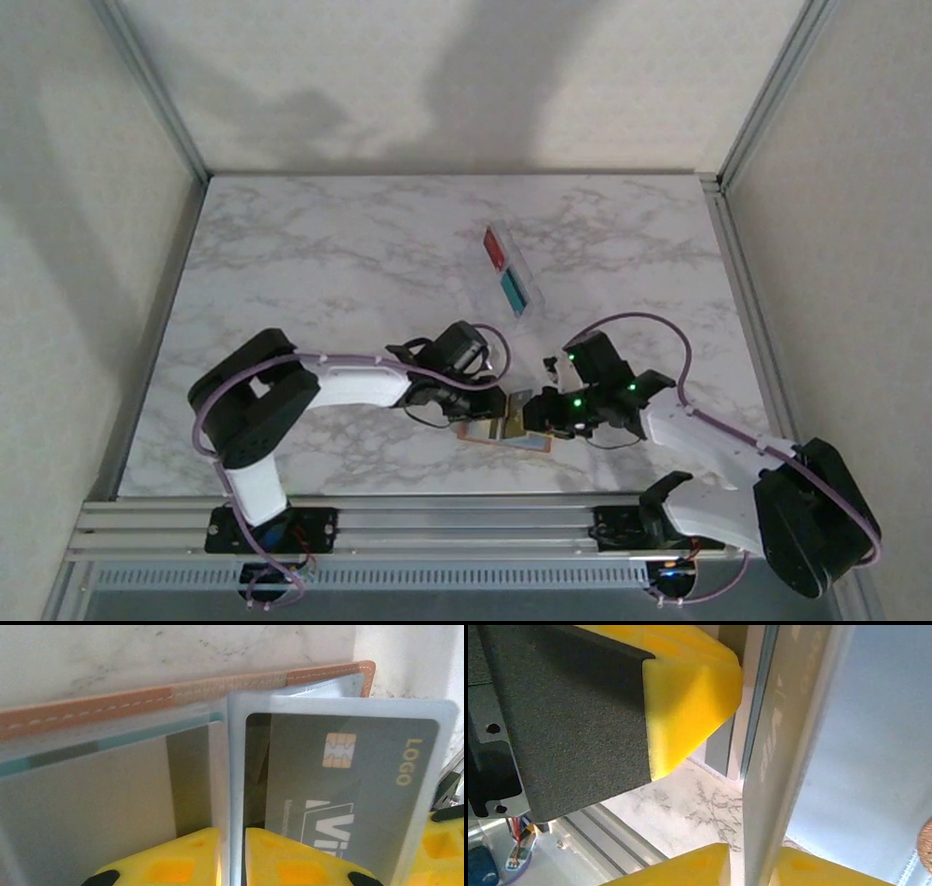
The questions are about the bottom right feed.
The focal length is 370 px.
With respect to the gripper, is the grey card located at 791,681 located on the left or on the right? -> right
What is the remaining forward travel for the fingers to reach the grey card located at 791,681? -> 3.5 cm
